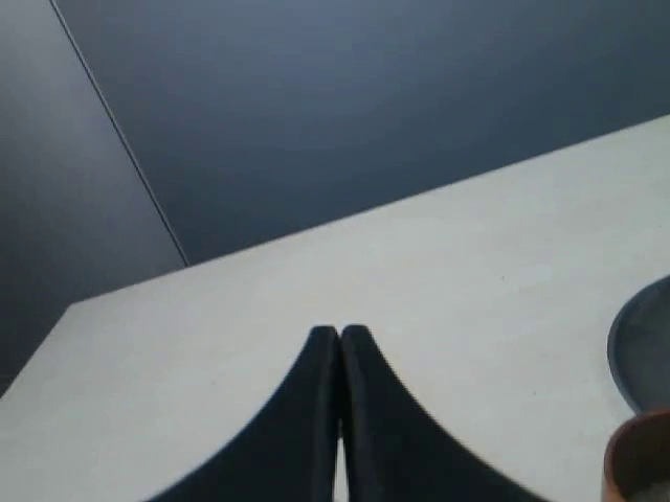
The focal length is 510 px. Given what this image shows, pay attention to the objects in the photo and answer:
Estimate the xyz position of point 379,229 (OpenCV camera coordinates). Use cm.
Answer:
(5.9, 0.2, 65.5)

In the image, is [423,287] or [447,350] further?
[423,287]

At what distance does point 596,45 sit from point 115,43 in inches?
30.89

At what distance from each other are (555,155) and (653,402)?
43.7 centimetres

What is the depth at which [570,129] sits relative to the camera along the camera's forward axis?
0.898 meters

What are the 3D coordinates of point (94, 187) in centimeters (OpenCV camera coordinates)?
(-42.3, -7.1, 92.1)

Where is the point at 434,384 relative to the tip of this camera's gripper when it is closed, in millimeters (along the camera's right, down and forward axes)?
(76, 88, 275)

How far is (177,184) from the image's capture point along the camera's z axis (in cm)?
93.7

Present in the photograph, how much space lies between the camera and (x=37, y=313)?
1019 millimetres

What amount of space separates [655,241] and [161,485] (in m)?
0.463

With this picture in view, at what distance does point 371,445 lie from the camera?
2.78 inches

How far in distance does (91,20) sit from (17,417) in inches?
24.35

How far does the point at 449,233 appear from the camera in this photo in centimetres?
59.1

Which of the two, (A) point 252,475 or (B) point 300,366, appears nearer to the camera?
(A) point 252,475

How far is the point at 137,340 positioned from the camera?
59.0 cm

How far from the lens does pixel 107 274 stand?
98.7 centimetres

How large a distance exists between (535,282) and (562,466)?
190mm

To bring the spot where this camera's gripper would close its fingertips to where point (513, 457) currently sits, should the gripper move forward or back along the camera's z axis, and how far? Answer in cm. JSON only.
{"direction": "forward", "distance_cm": 20.2}

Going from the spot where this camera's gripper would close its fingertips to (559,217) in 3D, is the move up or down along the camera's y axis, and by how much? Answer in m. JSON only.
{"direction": "up", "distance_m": 0.043}

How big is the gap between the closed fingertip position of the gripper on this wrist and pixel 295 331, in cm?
40.0

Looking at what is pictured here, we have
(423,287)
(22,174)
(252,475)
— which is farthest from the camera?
(22,174)

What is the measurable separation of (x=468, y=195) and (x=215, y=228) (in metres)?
0.503

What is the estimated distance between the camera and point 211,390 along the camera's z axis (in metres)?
0.470

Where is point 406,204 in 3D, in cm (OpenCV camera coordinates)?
(9.9, -3.1, 69.6)

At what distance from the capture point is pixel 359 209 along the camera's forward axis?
0.956 meters

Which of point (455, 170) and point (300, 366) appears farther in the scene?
point (455, 170)

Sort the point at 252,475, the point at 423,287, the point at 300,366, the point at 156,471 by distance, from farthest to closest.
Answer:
the point at 423,287
the point at 156,471
the point at 300,366
the point at 252,475
